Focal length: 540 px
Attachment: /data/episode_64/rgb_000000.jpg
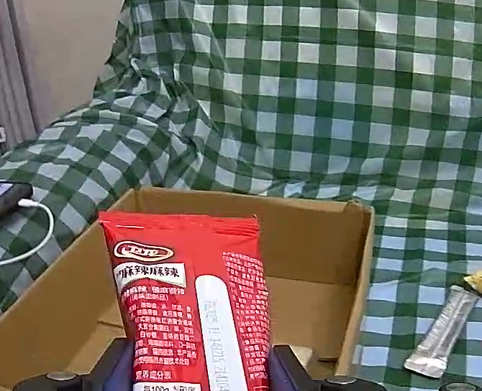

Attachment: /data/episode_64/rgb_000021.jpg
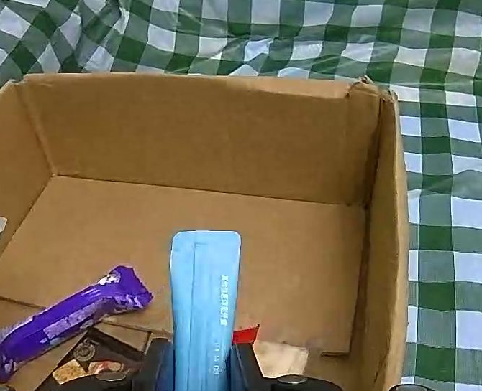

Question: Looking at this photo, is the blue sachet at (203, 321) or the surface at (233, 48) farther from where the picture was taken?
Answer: The surface at (233, 48).

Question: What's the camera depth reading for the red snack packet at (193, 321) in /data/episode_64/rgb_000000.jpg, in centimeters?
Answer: 14.5 centimeters.

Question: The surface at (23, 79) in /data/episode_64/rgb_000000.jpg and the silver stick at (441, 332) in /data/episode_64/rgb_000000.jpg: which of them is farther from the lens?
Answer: The surface at (23, 79) in /data/episode_64/rgb_000000.jpg.

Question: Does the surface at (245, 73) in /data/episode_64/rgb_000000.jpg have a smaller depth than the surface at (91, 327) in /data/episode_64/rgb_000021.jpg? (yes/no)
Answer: No.

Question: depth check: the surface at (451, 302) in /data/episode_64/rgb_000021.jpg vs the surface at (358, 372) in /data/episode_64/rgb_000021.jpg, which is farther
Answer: The surface at (451, 302) in /data/episode_64/rgb_000021.jpg.

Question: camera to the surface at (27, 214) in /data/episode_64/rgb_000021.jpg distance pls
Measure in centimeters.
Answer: 39.8 centimeters.

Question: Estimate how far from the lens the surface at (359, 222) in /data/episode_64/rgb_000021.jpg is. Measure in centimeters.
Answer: 37.1 centimeters.

